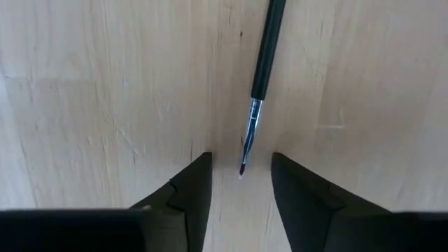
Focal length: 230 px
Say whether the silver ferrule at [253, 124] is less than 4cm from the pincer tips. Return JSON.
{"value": true}
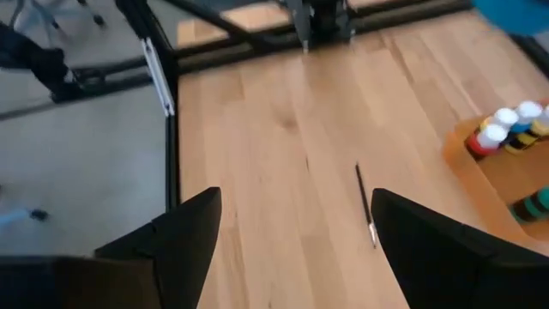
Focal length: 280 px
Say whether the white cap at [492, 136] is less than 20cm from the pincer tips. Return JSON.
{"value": false}
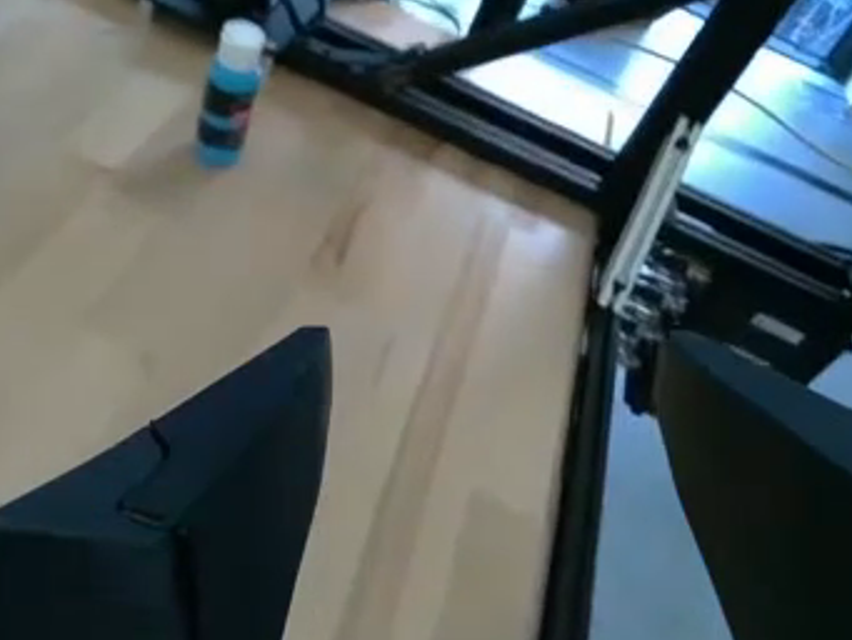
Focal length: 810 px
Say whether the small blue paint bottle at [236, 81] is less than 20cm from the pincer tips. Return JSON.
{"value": false}
